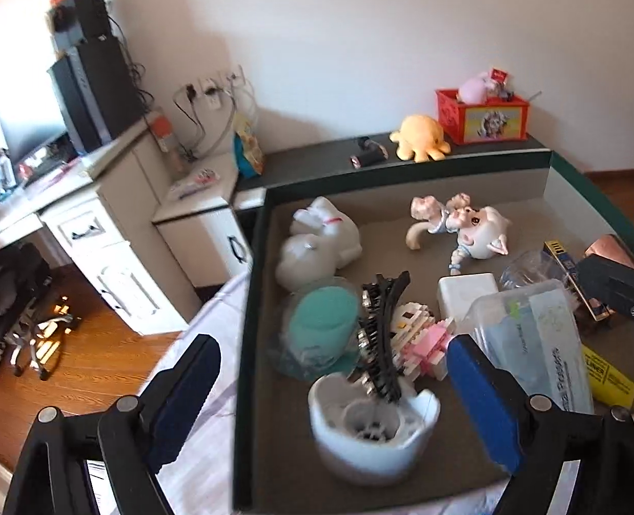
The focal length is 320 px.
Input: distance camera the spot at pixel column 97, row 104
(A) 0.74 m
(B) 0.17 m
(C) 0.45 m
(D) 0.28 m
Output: A
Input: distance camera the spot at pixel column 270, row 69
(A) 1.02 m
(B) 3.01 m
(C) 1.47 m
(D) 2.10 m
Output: A
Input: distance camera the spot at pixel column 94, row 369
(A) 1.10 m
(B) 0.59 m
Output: A
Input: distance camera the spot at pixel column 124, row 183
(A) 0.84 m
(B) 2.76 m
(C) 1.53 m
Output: A
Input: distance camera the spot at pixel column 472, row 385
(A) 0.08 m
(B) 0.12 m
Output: A
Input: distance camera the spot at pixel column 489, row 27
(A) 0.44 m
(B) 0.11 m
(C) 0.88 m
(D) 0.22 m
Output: C
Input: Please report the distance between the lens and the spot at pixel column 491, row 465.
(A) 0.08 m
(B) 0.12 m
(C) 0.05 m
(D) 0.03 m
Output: B
